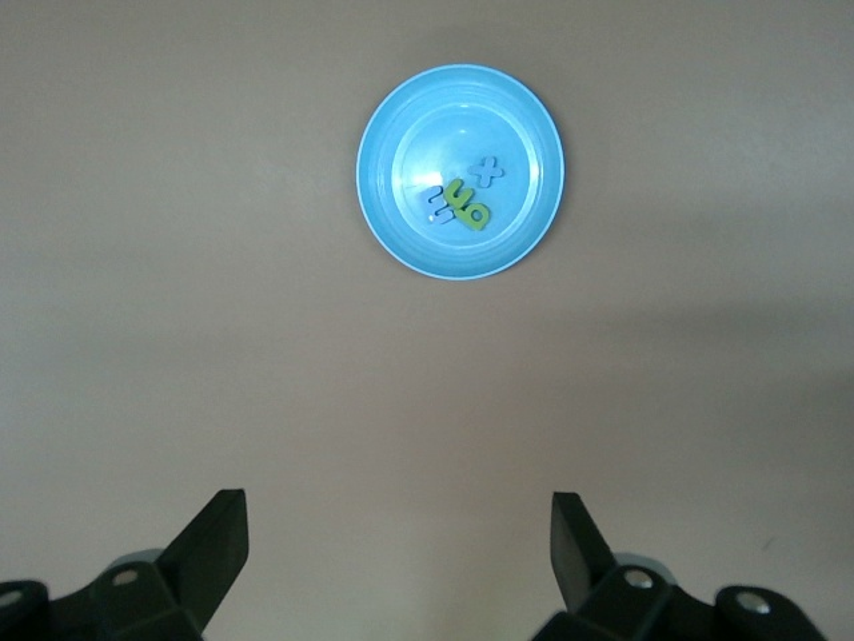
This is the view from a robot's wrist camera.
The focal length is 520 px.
Find the left/right offset of the blue plate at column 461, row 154 relative to the tips of the gripper. I need it in mm. Count right as positive.

+39

How far should the end effector advance along its axis to be level with the blue plate (mm)?

364

